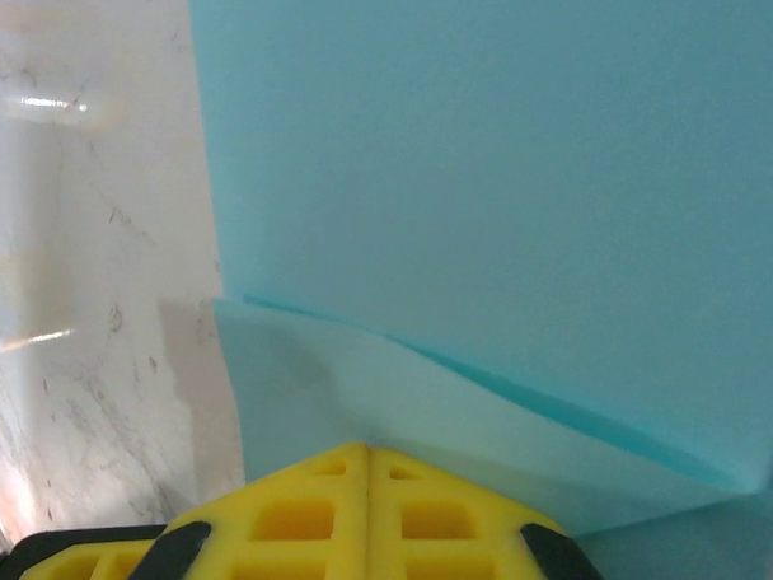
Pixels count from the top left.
Query: How far the fingers are from the creased teal sheet at 319,383? Tell me briefly.
Result: About 19 mm.
